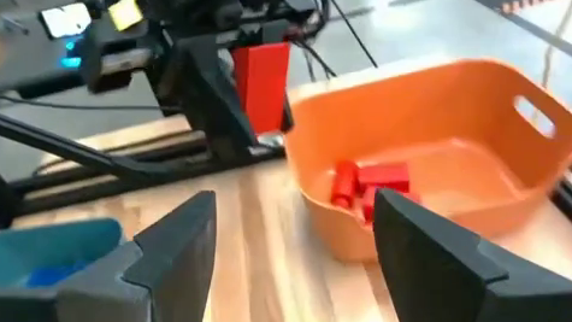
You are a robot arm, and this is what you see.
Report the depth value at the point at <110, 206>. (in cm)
57.5 centimeters
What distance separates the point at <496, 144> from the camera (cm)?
50.7 centimeters
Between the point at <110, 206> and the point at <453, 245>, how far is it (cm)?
58.4 centimeters
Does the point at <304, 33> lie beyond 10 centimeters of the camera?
yes
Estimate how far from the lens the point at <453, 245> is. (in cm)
7.5 centimeters
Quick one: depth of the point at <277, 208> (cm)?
52.4 centimeters
